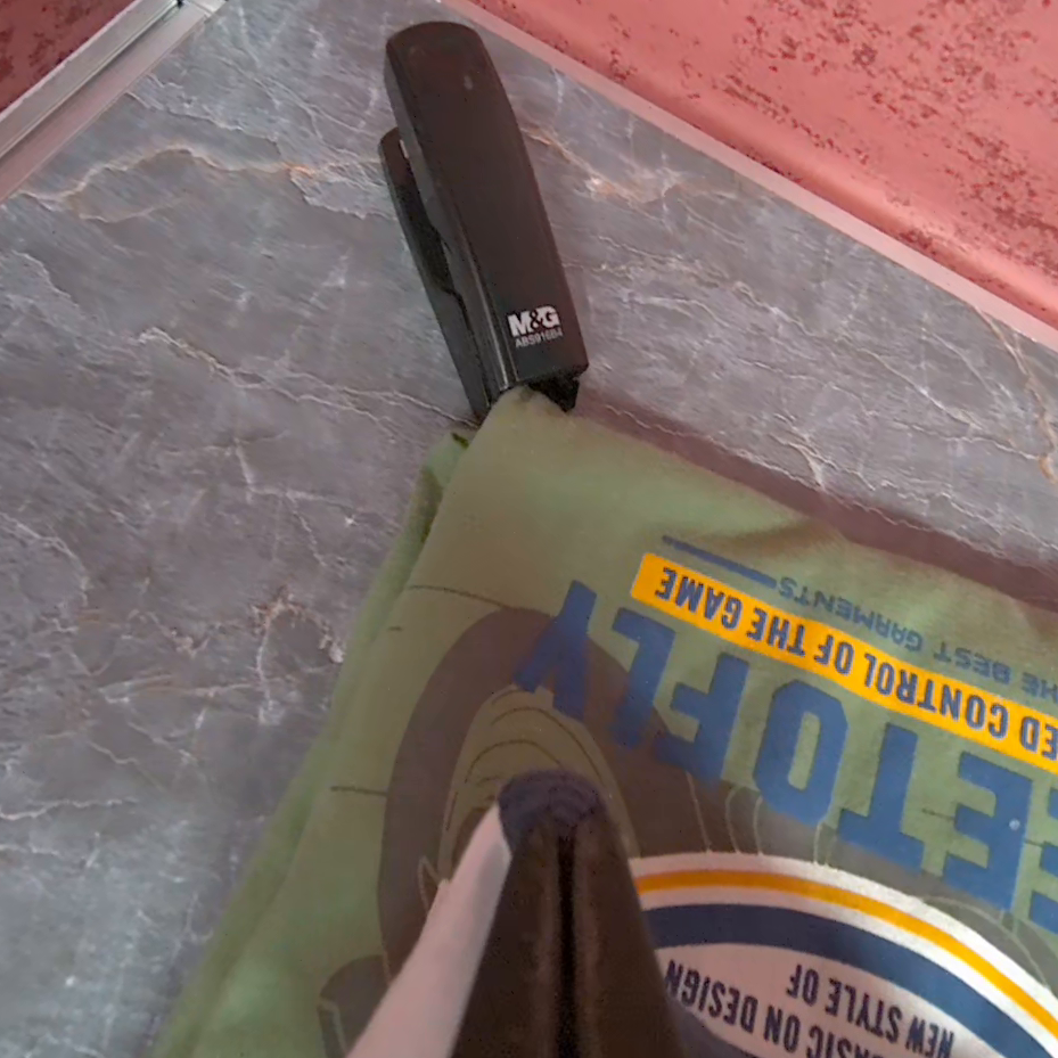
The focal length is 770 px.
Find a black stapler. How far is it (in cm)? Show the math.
Location: (480, 210)
Edges: (411, 27), (528, 387)
Apparent size = √((528 - 411)² + (387 - 27)²) = 379 px
True size ≈ 10.0 cm
Depth = focal length · true size / apparent size = 770 · 10.0 / 379 = 20.3 cm
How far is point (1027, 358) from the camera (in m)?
0.272
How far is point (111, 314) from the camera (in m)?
0.210
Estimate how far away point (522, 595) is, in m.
0.177
